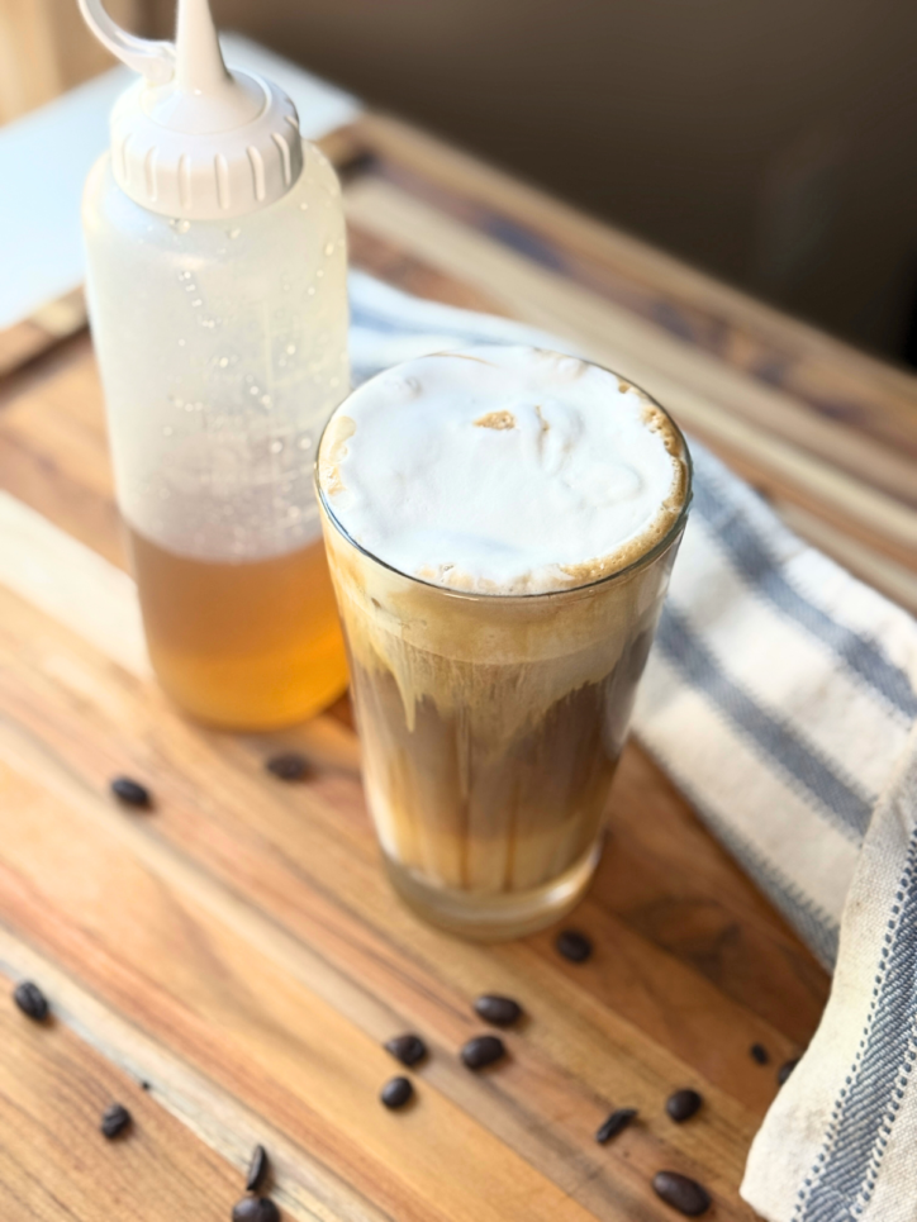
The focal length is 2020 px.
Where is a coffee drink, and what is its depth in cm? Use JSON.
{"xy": [495, 616], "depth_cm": 45.9}
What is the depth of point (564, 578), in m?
0.46
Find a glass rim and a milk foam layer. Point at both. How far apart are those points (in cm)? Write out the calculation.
Glass rim: at (533, 594), depth ≈ 45.2 cm
Milk foam layer: at (502, 471), depth ≈ 47.7 cm
Offset in the image plane ≈ 3.0 cm
Depth offset = 47.7 - 45.2 = 2.5 cm
Distance = √(offset in the image plane² + depth offset²) = √(3.0² + 2.5²) = 3.9 cm
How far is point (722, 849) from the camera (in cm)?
58.1
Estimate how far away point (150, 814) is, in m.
0.58
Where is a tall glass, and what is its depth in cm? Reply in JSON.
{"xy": [493, 727], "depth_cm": 49.4}
